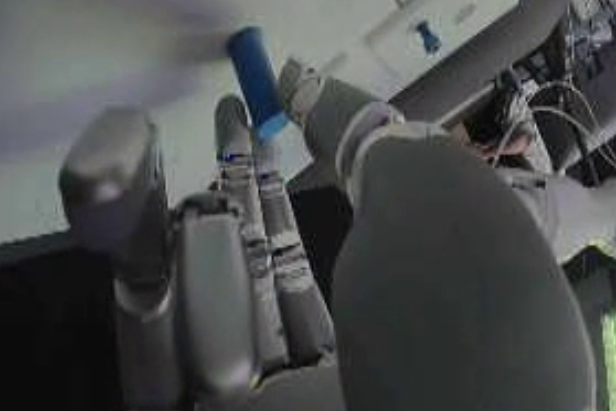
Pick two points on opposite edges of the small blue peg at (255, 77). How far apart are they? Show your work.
Physical span ≈ 4.3 cm
Edge pixels: (239, 29), (275, 135)
Span in the image = √((275 - 239)² + (135 - 29)²) = 112 px
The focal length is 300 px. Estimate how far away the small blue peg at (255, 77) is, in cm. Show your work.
Depth = focal length · physical span / span in the image = 300 · 4.3 / 112 = 11.5 cm
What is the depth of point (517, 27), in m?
0.387
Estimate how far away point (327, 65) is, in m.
0.209
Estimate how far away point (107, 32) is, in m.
0.087
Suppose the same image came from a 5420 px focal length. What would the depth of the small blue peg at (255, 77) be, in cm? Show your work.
Depth = focal length · physical span / span in the image = 5420 · 4.3 / 112 = 208.1 cm
